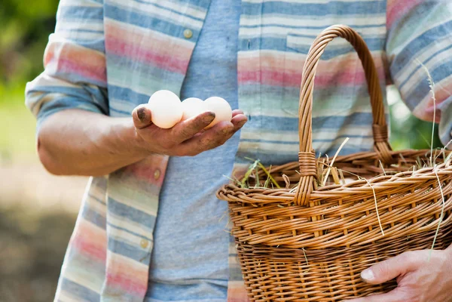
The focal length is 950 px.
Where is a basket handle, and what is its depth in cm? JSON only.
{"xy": [307, 106], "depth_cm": 121.5}
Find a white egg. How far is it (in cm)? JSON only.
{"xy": [165, 109], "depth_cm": 119.2}
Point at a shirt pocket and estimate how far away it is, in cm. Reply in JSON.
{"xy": [325, 78], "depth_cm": 142.7}
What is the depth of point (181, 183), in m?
1.43
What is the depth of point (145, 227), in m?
1.44
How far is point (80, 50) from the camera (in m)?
1.47
